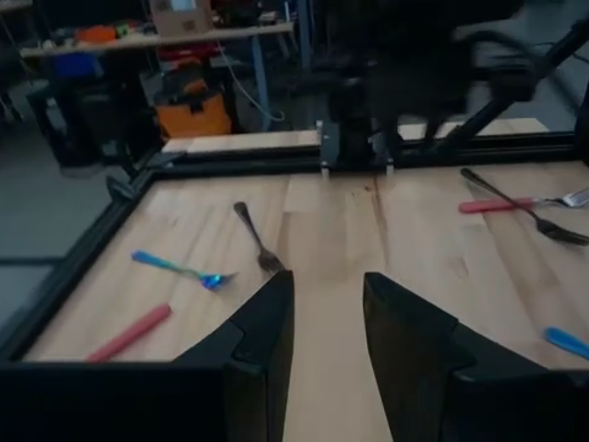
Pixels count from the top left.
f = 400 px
Say the depth of point (82, 102).
A) 13.8 meters
B) 8.0 meters
C) 2.7 meters
D) 4.6 meters
C

Say the depth of point (156, 146).
A) 3.0 meters
B) 0.8 meters
C) 1.6 meters
D) 0.4 meters
A

Say the depth of point (33, 76).
A) 3.6 meters
B) 6.0 meters
C) 16.3 meters
D) 9.8 meters
A

Say the depth of point (17, 322).
A) 0.9 meters
B) 0.5 meters
B

Say the depth of point (254, 107).
A) 3.2 meters
B) 6.5 meters
A

Say the depth of point (498, 96). Round it.
0.3 meters.

Camera-to-point (96, 127) range?
A) 2.7 meters
B) 5.2 meters
A

How far is point (17, 322) located from point (156, 146)?
A) 2.7 meters
B) 1.5 meters
C) 0.8 meters
A

